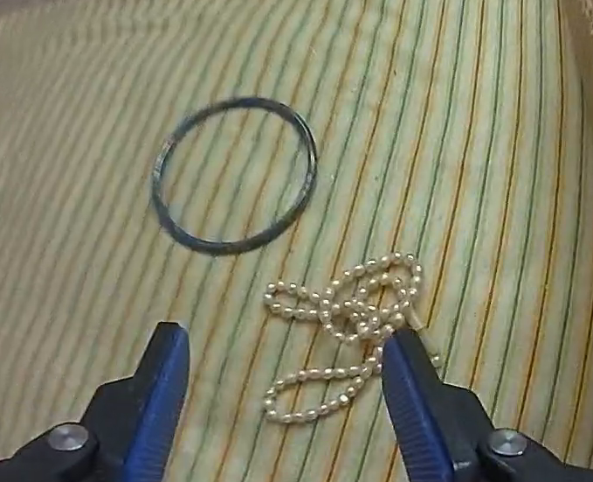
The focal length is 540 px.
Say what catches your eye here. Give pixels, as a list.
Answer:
- pearl necklace (348, 331)
- dark ring (234, 176)

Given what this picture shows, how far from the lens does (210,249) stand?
20.4 cm

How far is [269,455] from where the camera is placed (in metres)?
0.17

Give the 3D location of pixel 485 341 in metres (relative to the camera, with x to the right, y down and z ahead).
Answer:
(0.062, 0.034, 0.169)

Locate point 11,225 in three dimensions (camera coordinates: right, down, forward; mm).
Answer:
(-137, -5, 233)

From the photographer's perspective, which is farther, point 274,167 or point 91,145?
point 91,145

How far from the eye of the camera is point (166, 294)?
201 mm

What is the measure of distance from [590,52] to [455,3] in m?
0.09

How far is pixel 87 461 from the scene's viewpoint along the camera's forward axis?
2.83 inches

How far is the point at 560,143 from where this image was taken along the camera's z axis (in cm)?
18.7

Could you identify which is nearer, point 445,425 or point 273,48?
point 445,425

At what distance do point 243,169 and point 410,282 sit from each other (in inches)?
3.22

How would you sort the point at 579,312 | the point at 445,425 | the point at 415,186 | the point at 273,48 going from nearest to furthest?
the point at 445,425
the point at 579,312
the point at 415,186
the point at 273,48

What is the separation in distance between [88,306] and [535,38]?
223 millimetres

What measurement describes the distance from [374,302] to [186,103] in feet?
0.41

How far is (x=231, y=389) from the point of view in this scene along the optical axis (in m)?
0.18

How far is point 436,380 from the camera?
9.6cm

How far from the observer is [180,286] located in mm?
201
